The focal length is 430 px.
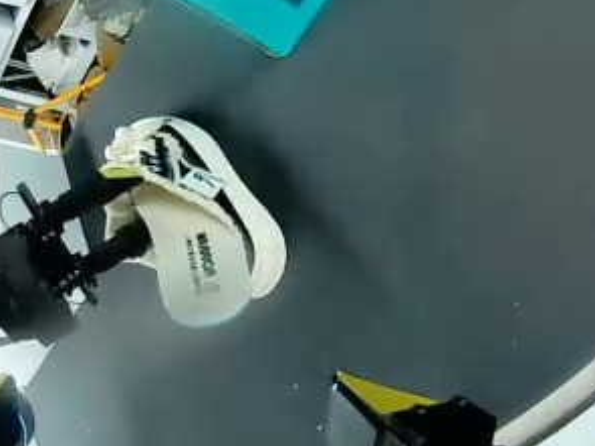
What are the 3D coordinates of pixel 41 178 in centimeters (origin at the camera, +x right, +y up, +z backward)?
(-41.5, 7.7, -60.3)

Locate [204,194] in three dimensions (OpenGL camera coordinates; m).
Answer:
(-0.072, 0.022, -0.327)

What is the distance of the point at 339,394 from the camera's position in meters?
0.104

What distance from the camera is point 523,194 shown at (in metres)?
0.255

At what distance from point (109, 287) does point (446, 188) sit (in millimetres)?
439

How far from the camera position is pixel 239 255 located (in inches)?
12.79

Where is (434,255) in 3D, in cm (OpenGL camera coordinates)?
(9.8, -2.1, -28.8)

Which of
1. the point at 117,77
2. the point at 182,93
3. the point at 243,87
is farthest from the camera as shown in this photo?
the point at 117,77

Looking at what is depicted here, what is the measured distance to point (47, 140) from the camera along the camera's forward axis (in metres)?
2.092

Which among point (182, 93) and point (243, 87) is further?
point (182, 93)

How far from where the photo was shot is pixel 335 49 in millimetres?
360

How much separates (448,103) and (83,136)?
59.0cm

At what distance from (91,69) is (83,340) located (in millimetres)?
2358

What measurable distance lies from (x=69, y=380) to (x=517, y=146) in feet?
2.156

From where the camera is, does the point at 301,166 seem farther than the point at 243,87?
No

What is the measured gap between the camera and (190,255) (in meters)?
0.324

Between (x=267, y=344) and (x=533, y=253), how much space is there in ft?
0.752

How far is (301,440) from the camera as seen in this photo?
32.0cm

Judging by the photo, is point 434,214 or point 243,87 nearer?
point 434,214

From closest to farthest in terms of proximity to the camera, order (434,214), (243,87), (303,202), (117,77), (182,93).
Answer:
1. (434,214)
2. (303,202)
3. (243,87)
4. (182,93)
5. (117,77)

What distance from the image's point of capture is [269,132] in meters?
0.394

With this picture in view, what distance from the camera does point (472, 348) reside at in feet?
0.855

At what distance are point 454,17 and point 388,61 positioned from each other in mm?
70
